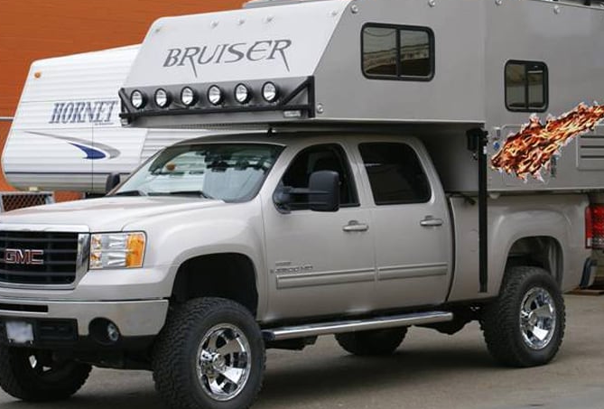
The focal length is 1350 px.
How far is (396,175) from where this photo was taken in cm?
1083

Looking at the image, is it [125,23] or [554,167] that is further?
[125,23]

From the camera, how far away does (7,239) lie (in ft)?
30.8

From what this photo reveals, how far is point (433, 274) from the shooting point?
426 inches

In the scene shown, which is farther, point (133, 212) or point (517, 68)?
point (517, 68)

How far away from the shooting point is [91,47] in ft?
77.0

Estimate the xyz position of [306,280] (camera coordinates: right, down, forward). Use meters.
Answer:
(0.03, 0.55, 9.82)

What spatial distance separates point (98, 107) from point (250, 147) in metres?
8.46

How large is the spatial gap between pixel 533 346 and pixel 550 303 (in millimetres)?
448

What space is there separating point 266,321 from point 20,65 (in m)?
14.0

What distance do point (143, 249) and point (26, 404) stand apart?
1965mm

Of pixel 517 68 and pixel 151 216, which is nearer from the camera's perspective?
pixel 151 216

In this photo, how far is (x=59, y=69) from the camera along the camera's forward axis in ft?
64.3

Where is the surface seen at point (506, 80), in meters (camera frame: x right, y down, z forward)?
(1.72, -1.04, 11.32)

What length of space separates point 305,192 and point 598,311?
7139 mm

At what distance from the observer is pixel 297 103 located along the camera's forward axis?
972cm

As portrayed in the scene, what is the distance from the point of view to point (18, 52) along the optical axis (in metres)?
22.6

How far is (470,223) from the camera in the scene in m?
11.2

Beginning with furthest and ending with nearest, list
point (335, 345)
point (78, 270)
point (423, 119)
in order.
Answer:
point (335, 345)
point (423, 119)
point (78, 270)

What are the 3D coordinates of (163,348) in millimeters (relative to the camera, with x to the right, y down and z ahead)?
(-912, 954, 8933)

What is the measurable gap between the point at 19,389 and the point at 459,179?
12.9ft

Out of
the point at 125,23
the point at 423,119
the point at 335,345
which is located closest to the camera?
the point at 423,119

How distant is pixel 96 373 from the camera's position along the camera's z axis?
11666 millimetres
